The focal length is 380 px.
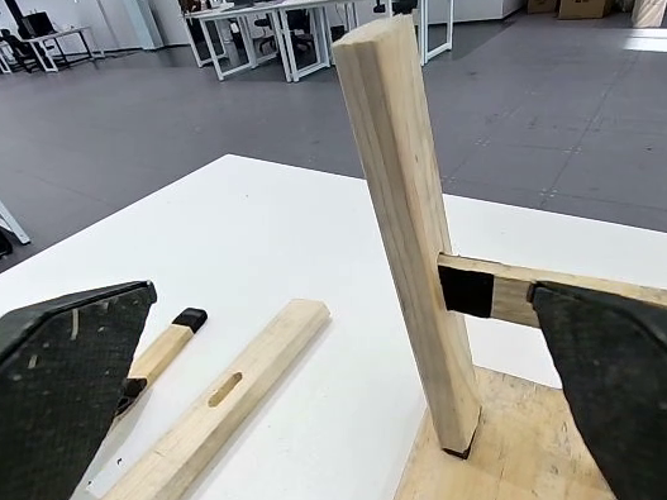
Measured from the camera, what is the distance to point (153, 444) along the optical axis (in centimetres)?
26.0

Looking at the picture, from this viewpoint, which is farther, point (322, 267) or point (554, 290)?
point (322, 267)

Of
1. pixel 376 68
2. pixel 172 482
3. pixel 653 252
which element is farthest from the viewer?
pixel 653 252

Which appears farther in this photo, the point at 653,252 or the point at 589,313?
the point at 653,252

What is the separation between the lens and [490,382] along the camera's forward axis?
253 mm

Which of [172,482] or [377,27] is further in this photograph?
[172,482]

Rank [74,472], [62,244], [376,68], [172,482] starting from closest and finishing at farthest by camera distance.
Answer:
[74,472] → [376,68] → [172,482] → [62,244]

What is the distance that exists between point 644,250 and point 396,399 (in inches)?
10.84

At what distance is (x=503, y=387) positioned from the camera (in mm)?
247

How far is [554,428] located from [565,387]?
17.8 centimetres

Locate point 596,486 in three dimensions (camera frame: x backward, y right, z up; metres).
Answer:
(-0.190, 0.137, -0.123)

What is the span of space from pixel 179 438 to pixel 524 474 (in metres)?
0.22

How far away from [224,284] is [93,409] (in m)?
0.36

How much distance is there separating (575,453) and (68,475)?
23.9 cm

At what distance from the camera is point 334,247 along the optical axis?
0.44 meters

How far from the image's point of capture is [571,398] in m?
0.08

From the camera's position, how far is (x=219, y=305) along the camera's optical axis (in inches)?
15.65

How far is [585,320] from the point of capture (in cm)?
7.3

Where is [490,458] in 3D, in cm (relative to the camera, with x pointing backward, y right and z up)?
(-21.0, 8.9, -11.8)

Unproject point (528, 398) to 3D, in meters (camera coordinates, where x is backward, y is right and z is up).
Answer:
(-0.238, 0.125, -0.095)

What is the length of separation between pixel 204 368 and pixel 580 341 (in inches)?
12.50

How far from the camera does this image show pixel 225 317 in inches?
15.01

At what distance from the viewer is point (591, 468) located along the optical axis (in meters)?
0.20
